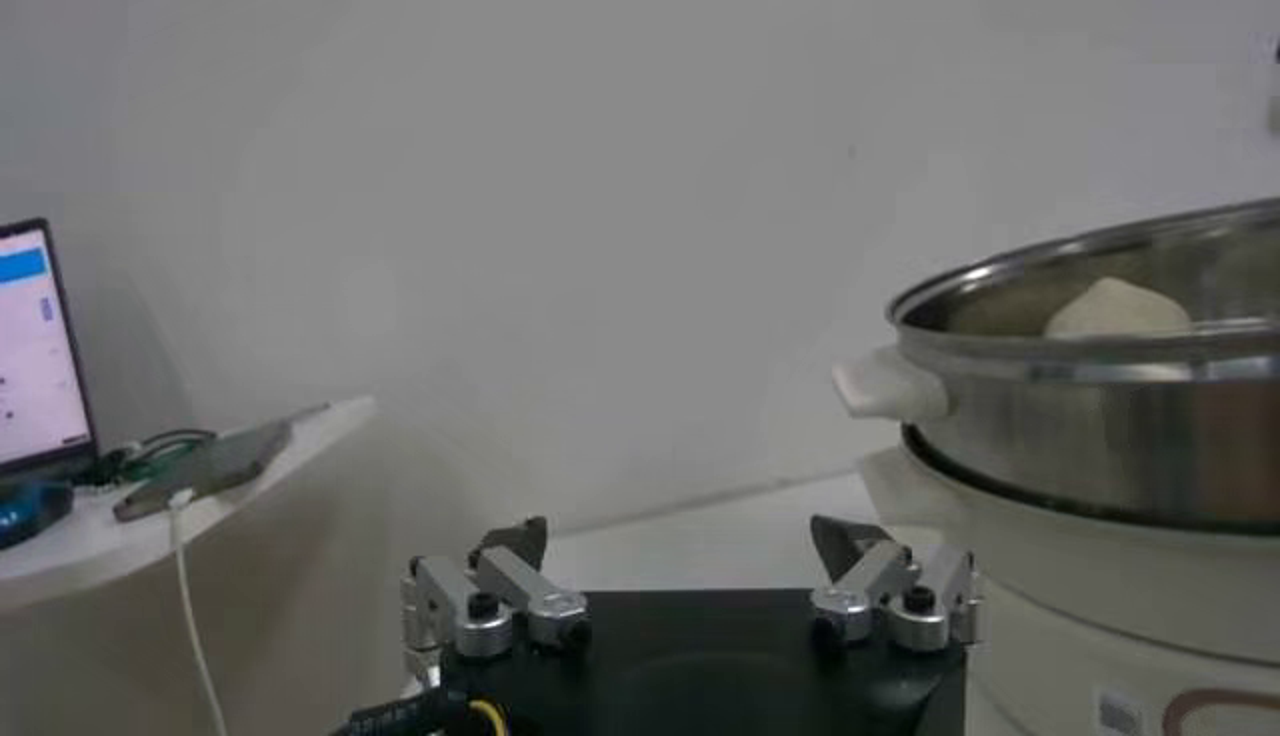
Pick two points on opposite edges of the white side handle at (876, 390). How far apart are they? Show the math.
Real span: about 4.5 cm
Opposite edges: (843, 399), (936, 376)
Span in pixels = sqrt((936 - 843)^2 + (399 - 376)^2) = 96 px
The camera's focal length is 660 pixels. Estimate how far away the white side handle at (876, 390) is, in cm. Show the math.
Depth = focal length * real span / span in pixels = 660 * 4.5 / 96 = 30.9 cm
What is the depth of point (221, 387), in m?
0.735
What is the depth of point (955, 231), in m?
0.638
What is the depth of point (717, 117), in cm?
63.0
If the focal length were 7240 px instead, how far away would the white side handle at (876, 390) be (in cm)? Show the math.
Depth = focal length * real span / span in pixels = 7240 * 4.5 / 96 = 339.4 cm
